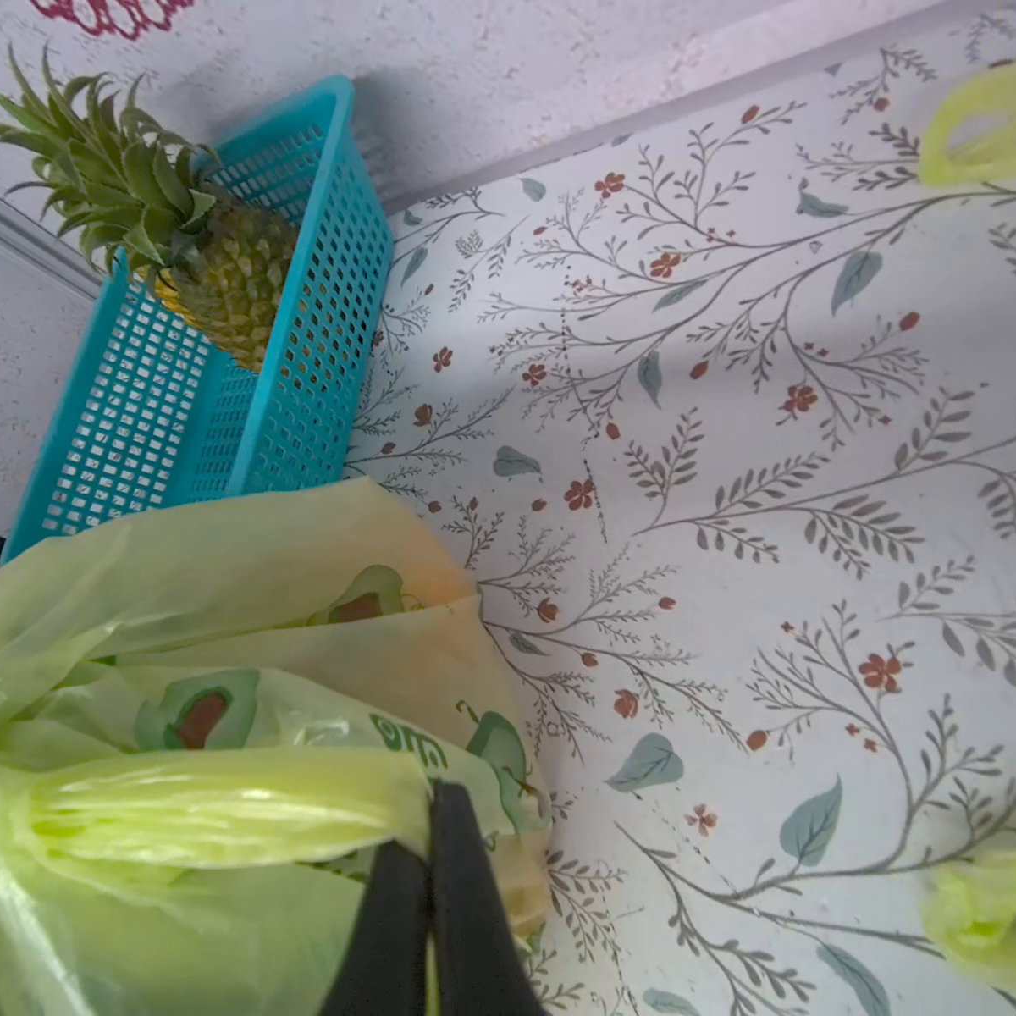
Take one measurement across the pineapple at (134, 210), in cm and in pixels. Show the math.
Physical span ≈ 8.0 cm
Endpoints: (99, 250), (194, 144)
Span in pixels = sqrt((194 - 99)^2 + (250 - 144)^2) = 142 px
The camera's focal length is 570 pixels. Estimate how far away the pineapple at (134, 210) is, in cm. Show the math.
Depth = focal length * physical span / span in pixels = 570 * 8.0 / 142 = 32.1 cm
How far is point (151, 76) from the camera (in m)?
0.45
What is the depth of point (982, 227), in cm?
24.6
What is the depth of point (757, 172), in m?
0.31
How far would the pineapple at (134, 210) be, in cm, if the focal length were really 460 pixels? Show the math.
Depth = focal length * physical span / span in pixels = 460 * 8.0 / 142 = 25.9 cm
